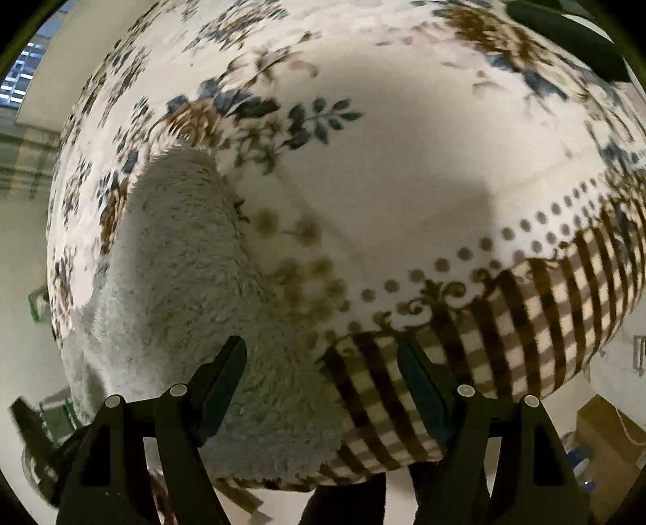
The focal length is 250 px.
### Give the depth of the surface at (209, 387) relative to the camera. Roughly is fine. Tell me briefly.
Estimated at 0.07 metres.

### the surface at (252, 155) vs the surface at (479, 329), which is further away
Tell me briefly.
The surface at (252, 155) is the farther one.

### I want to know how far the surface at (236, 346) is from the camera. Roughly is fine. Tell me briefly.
The depth is 0.10 metres.

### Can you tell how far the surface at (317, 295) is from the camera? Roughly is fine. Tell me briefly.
About 0.15 metres from the camera.

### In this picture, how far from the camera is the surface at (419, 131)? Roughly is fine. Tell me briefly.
The surface at (419, 131) sits about 0.13 metres away.

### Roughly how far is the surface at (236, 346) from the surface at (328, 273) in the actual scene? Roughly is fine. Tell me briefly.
I get 0.07 metres.

